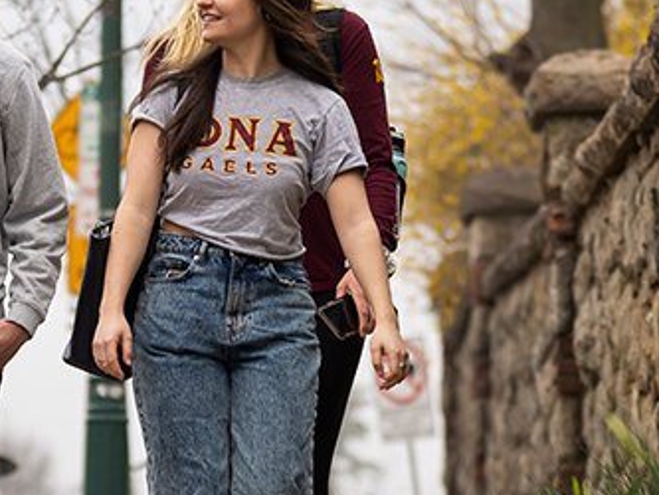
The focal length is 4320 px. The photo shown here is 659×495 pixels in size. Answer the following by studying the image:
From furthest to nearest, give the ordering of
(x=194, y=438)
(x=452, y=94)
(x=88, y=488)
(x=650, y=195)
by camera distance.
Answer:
1. (x=452, y=94)
2. (x=88, y=488)
3. (x=650, y=195)
4. (x=194, y=438)

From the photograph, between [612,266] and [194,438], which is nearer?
[194,438]

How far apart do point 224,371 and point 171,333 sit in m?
0.17

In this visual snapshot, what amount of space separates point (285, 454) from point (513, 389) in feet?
53.8

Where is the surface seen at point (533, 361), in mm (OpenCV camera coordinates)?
(1117, 623, 23694)

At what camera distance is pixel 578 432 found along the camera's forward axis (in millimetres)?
20270

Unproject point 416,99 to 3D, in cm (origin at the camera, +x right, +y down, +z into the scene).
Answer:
(101, -171, 5002)

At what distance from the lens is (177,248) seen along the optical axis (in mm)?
10196

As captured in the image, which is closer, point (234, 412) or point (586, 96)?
point (234, 412)

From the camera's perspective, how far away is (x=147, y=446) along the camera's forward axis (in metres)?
9.95

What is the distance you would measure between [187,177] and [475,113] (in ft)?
127

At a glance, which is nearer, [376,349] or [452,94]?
[376,349]

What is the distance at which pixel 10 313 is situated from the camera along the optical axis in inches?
447

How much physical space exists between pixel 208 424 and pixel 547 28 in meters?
24.9

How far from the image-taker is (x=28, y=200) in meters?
11.7

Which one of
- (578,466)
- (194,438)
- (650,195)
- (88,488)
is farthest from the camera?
(88,488)

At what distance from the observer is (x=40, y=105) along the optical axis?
1184cm

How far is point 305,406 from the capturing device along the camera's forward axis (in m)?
10.1

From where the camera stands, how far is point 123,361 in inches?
395

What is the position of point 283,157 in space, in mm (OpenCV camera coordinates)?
(-110, -217, 10431)

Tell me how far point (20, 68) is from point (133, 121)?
154 cm

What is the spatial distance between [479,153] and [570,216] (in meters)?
26.9

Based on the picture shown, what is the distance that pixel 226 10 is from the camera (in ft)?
34.5
